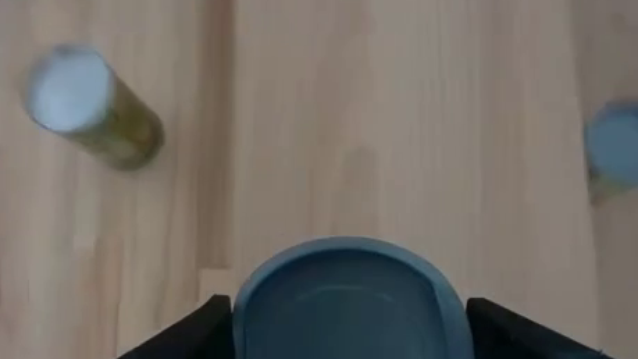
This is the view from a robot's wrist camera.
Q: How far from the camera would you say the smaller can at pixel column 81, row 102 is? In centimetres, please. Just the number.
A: 32.4
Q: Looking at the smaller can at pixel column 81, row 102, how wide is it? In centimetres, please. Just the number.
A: 5.7
